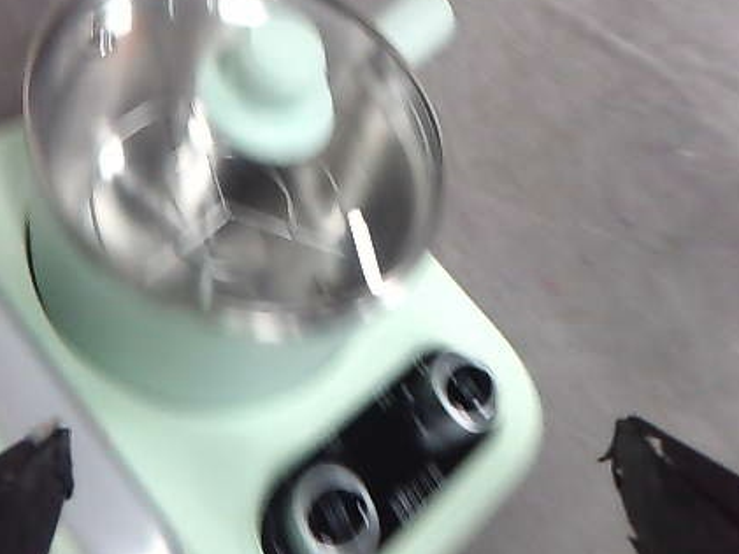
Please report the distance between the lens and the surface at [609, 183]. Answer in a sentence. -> The surface at [609, 183] sits 564 millimeters from the camera.
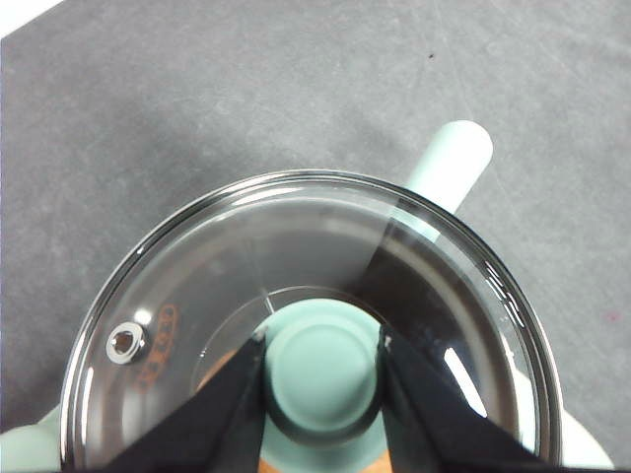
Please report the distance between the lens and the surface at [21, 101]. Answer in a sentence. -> The surface at [21, 101] sits 376 millimeters from the camera.
